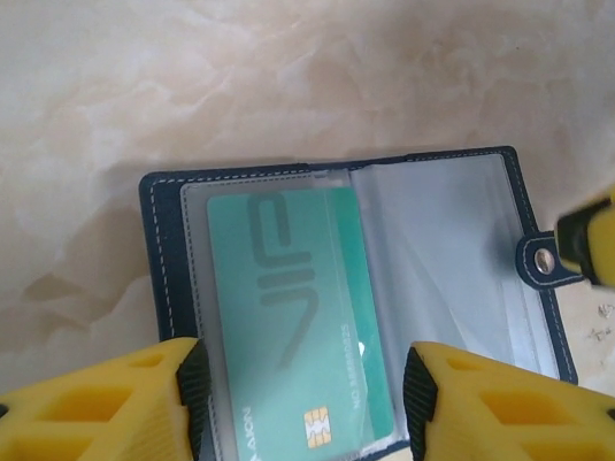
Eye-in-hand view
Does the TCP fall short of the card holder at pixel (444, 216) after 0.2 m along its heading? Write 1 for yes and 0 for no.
0
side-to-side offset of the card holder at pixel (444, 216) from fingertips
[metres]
Approximately 0.053 m right.
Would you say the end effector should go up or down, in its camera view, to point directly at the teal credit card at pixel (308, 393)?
That's a move down.
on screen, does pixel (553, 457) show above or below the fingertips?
In the picture, pixel (553, 457) is below the fingertips.
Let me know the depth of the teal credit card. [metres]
It's roughly 0.143 m from the lens.
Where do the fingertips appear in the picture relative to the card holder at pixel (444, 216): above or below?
In the picture, the fingertips are below the card holder at pixel (444, 216).
